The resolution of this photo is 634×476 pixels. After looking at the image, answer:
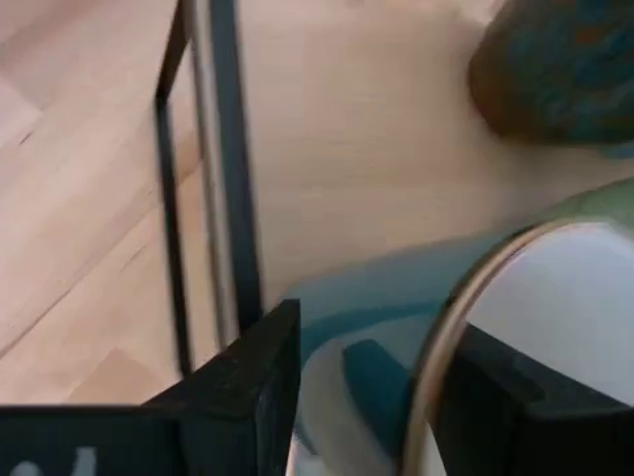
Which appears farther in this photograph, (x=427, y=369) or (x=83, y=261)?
(x=83, y=261)

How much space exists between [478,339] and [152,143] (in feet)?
0.945

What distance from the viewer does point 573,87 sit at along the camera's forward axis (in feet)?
0.592

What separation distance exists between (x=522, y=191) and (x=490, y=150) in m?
0.033

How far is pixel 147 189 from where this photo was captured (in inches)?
12.06

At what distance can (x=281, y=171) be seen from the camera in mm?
185

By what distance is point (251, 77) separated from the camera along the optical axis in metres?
0.182

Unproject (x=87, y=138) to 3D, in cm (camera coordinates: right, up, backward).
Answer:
(-15.7, 6.8, -29.2)

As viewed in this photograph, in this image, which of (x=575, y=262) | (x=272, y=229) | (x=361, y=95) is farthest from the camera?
(x=361, y=95)

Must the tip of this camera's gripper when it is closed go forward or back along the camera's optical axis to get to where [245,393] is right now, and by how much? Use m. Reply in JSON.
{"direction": "back", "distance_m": 0.049}

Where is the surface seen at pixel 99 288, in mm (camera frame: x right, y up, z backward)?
(-148, -35, -290)

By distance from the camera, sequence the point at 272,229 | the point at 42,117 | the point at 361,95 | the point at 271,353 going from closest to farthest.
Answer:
the point at 271,353, the point at 272,229, the point at 361,95, the point at 42,117

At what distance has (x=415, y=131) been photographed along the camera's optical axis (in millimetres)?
219

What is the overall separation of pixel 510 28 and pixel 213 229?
0.540ft

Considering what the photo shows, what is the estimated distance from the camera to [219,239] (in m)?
0.166

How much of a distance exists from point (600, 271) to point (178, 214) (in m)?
0.272

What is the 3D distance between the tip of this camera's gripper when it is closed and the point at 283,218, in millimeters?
83

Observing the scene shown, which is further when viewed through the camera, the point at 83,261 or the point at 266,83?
the point at 83,261

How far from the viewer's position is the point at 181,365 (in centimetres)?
30.7

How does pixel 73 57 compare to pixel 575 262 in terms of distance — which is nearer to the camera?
pixel 575 262

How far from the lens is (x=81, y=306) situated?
11.19 inches

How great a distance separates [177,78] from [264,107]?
17.0 centimetres

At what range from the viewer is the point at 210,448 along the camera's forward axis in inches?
1.61

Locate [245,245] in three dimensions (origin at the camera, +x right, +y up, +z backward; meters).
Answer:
(-0.026, -0.003, -0.153)

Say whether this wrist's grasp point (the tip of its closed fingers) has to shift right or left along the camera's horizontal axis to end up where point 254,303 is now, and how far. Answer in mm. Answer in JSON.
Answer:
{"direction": "left", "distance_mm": 33}

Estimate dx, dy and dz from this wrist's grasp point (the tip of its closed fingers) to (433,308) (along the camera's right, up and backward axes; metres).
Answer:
(0.013, 0.005, 0.023)

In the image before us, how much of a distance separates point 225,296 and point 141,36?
0.243m
